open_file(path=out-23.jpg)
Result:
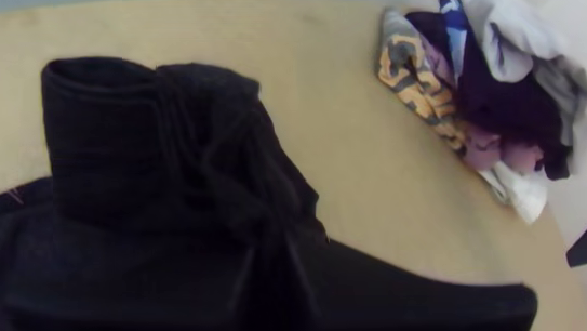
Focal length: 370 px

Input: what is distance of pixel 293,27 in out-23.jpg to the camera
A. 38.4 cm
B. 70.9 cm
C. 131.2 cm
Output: A. 38.4 cm
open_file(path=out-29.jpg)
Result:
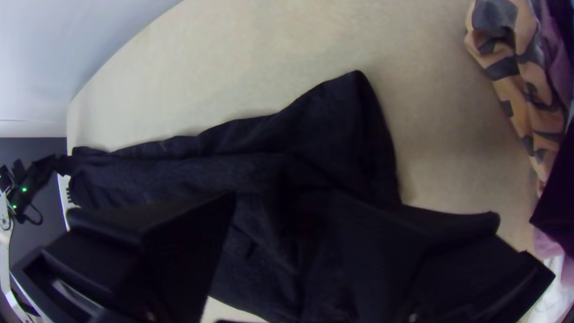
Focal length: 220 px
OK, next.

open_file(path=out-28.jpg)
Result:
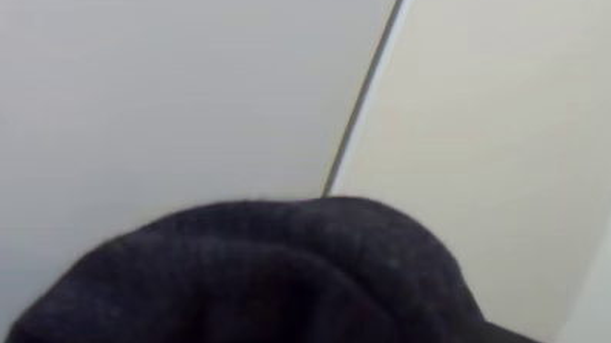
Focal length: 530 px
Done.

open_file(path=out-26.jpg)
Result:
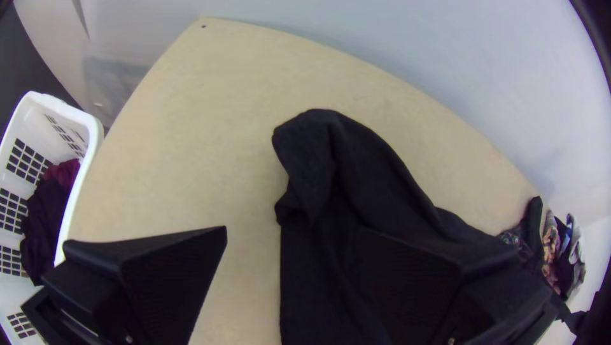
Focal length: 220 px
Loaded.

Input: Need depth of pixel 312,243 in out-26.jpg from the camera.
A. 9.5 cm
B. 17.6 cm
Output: B. 17.6 cm
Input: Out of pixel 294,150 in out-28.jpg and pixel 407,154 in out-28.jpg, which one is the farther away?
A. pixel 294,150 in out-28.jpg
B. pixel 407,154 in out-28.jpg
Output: B. pixel 407,154 in out-28.jpg
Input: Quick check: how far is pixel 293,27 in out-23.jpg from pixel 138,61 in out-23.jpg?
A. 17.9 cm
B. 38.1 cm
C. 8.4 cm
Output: A. 17.9 cm
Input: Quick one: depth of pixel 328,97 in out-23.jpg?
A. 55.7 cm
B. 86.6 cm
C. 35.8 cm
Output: C. 35.8 cm
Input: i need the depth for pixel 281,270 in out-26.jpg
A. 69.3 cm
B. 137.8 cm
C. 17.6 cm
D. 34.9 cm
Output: C. 17.6 cm
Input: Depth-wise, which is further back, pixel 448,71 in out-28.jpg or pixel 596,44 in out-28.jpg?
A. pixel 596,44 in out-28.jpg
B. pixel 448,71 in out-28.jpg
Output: A. pixel 596,44 in out-28.jpg
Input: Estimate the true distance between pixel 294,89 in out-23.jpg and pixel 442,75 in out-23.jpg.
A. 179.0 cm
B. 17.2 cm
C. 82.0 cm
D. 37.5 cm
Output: B. 17.2 cm
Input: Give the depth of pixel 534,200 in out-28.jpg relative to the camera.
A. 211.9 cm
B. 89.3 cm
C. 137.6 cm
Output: B. 89.3 cm
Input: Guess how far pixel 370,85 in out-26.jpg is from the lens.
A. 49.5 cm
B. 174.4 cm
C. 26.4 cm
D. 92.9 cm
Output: C. 26.4 cm
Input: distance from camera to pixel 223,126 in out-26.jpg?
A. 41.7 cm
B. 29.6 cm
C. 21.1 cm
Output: C. 21.1 cm
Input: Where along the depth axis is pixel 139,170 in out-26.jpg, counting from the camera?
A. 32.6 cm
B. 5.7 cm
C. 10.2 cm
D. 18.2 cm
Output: D. 18.2 cm
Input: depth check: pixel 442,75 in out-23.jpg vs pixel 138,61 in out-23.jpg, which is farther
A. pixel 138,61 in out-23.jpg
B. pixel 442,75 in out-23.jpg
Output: B. pixel 442,75 in out-23.jpg
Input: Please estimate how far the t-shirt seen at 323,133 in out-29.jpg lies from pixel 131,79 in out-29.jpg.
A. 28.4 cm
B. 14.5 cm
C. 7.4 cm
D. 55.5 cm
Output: A. 28.4 cm
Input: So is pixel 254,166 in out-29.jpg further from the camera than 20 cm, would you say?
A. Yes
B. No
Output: B. No
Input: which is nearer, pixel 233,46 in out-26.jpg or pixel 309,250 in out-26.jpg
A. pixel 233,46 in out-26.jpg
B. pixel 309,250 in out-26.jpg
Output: B. pixel 309,250 in out-26.jpg
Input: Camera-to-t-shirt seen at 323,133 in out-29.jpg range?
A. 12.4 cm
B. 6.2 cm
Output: A. 12.4 cm
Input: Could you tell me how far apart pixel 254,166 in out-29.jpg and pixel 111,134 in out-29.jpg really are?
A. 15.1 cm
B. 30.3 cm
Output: B. 30.3 cm
